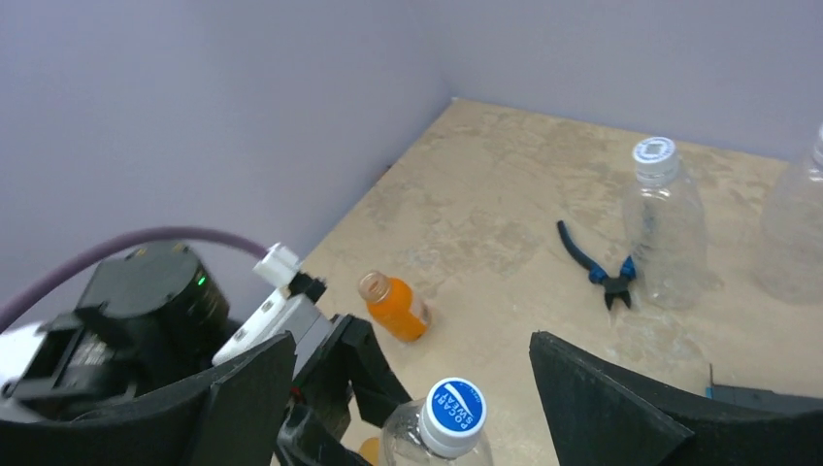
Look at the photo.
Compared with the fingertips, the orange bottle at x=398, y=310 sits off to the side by 0.020 m left.
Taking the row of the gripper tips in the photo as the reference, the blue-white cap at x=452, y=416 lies below it.
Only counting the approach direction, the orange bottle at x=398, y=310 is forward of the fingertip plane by 0.255 m.
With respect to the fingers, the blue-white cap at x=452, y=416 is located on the right.
